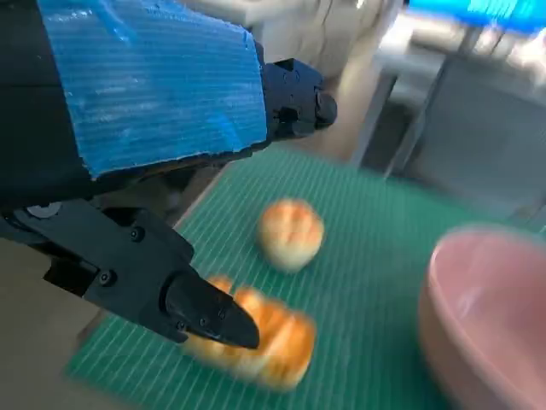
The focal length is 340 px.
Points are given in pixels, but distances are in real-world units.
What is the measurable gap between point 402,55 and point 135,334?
1.131 metres

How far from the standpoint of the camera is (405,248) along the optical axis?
425 millimetres

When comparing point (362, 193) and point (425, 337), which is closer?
point (425, 337)

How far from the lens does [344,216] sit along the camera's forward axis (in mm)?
452

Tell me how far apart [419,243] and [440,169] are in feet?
2.583

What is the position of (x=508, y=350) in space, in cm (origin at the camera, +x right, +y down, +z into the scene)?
(23.1, 14.0, 32.4)

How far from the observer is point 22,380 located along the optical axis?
0.796 feet

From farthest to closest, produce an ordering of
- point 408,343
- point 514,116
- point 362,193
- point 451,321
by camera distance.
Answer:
point 514,116, point 362,193, point 408,343, point 451,321

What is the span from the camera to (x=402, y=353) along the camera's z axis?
31.2 centimetres

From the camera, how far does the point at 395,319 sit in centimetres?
33.9

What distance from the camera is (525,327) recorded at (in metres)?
0.328

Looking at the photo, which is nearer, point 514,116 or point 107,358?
point 107,358

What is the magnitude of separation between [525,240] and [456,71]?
2.463 ft

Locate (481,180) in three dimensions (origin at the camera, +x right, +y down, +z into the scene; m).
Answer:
(0.655, -0.083, 1.036)

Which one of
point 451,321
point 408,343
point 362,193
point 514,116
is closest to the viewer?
point 451,321

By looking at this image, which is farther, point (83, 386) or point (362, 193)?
point (362, 193)

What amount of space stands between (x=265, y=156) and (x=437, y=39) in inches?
35.72

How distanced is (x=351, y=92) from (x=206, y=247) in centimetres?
259.0

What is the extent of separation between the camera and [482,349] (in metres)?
0.322

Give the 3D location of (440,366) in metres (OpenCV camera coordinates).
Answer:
(0.128, 0.120, 0.251)

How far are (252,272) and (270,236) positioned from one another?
43 mm

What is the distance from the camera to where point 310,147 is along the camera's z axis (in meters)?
1.967

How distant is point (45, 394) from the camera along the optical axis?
23.8 cm
